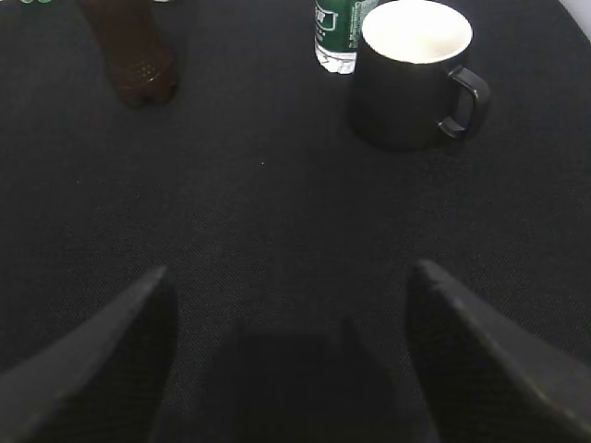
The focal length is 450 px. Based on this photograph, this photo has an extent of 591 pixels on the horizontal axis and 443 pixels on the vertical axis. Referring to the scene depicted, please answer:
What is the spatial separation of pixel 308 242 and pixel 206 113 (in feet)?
0.523

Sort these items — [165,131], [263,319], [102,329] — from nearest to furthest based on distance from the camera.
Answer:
[102,329] < [263,319] < [165,131]

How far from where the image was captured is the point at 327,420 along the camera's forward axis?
24.4cm

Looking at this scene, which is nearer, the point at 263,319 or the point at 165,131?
the point at 263,319

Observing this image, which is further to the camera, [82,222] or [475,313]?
[82,222]

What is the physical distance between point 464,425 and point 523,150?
29.9cm

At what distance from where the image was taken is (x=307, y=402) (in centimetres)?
24.9

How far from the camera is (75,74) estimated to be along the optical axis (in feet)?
1.432

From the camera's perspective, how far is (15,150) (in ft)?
1.247

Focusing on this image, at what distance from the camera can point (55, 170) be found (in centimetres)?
36.4

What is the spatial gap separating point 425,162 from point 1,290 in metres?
0.309

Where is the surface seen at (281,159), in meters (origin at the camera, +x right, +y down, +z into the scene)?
(-0.013, -0.036, 0.355)

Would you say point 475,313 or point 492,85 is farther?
point 492,85

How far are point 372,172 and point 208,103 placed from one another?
0.525 feet

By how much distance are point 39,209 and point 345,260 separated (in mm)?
231

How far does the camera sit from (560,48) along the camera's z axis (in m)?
0.410

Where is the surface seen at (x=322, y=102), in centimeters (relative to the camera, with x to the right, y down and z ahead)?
(2.2, -8.8, 39.0)

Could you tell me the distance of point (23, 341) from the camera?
0.924ft

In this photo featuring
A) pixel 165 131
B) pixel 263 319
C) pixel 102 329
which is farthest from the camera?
pixel 165 131

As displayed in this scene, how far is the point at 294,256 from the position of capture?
0.996 feet

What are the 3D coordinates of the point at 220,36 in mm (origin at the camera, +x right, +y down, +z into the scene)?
(-78, -169, 458)

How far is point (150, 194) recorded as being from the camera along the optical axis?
1.124 ft

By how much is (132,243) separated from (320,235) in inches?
5.19
